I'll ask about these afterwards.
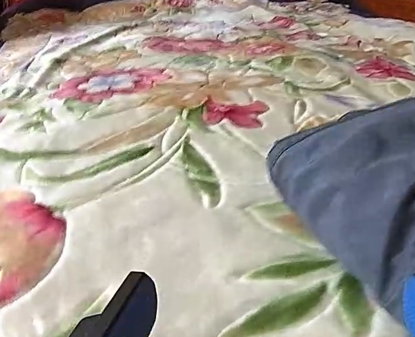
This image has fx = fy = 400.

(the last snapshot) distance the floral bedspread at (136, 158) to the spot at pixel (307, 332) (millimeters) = 268
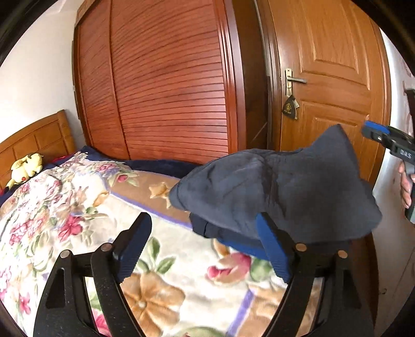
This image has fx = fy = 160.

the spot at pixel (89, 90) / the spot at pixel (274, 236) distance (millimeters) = 1451
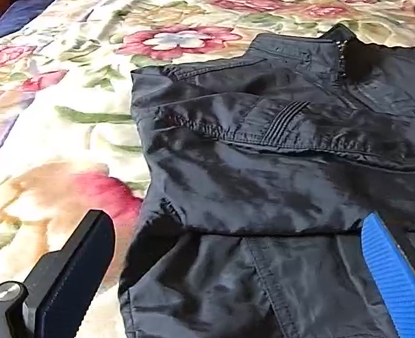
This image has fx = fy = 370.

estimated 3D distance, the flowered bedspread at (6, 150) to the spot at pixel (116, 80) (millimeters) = 183
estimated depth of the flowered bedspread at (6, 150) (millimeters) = 351
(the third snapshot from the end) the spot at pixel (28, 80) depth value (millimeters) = 732
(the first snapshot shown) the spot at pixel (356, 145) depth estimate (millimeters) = 260
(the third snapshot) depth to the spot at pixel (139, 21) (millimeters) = 724
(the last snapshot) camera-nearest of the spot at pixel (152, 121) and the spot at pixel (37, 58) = spot at pixel (152, 121)
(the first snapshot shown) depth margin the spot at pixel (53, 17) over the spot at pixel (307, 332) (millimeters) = 1126
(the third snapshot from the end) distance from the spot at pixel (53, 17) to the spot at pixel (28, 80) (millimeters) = 765
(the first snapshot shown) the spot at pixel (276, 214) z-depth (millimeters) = 332
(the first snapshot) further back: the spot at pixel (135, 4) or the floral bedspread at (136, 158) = spot at pixel (135, 4)
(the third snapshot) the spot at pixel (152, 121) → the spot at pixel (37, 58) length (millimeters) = 381
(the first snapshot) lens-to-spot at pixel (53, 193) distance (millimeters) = 366
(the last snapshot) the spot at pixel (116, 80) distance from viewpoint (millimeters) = 475
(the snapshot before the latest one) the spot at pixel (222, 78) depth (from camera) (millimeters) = 457
